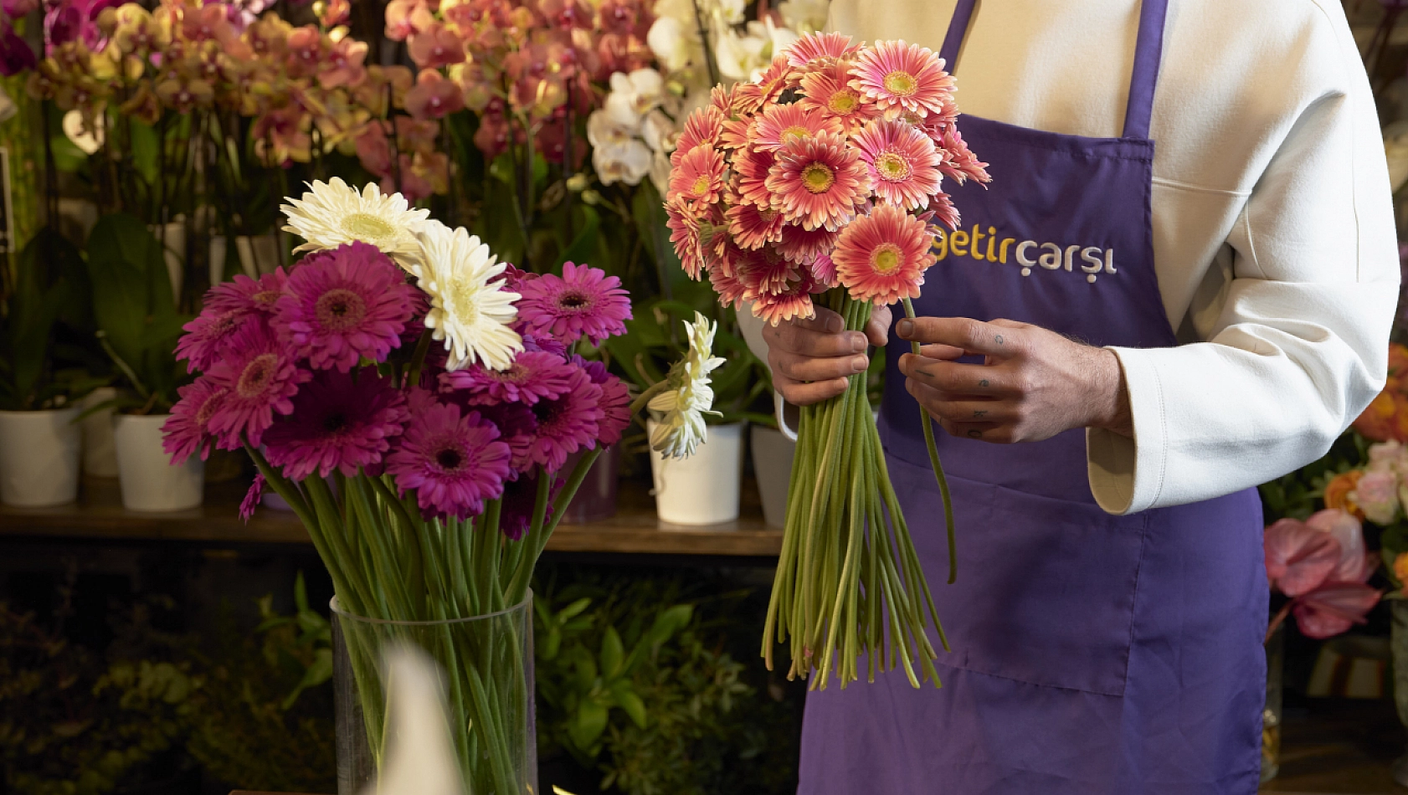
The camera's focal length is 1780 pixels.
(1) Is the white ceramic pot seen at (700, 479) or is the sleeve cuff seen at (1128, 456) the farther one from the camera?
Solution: The white ceramic pot.
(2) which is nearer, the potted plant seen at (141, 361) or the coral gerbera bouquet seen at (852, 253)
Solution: The coral gerbera bouquet.
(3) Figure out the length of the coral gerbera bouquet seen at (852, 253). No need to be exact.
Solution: 0.4 m.
